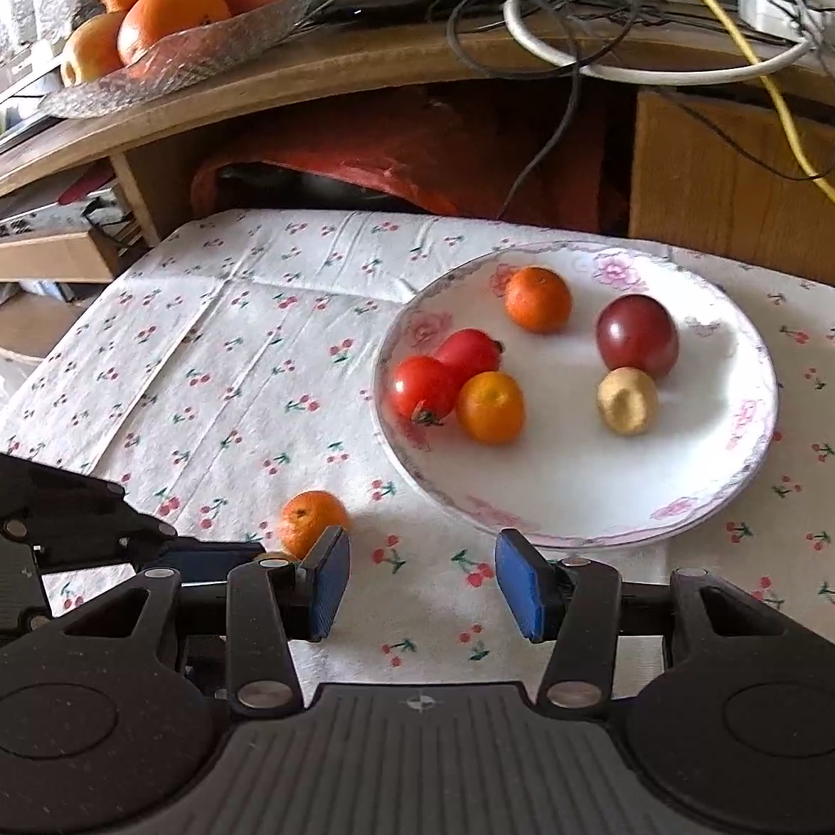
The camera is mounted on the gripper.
Seen by the camera, which item is not farther left, the orange at (490, 402) or the smooth red tomato at (636, 332)?
A: the smooth red tomato
B: the orange
A
If the smooth red tomato at (636, 332) were pushed straight toward the orange at (490, 402), which way would it move from the camera's view, right or left?
A: left
B: right
A
